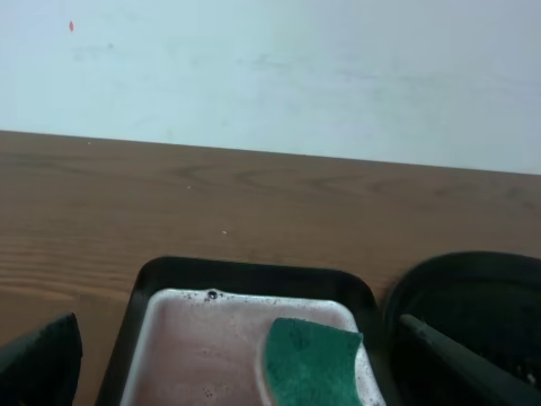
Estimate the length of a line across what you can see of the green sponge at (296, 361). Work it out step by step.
True span ≈ 6.1 cm
Opposite edges: (264, 361), (353, 363)
Apparent span = √((353 - 264)² + (363 - 361)²) = 89 px
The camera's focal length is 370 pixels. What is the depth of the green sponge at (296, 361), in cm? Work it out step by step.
Depth = focal length · true span / apparent span = 370 · 6.1 / 89 = 25.4 cm
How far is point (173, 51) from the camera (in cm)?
51.5
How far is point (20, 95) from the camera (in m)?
0.529
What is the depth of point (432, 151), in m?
0.623
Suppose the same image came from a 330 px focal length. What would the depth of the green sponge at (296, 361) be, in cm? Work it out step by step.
Depth = focal length · true span / apparent span = 330 · 6.1 / 89 = 22.6 cm
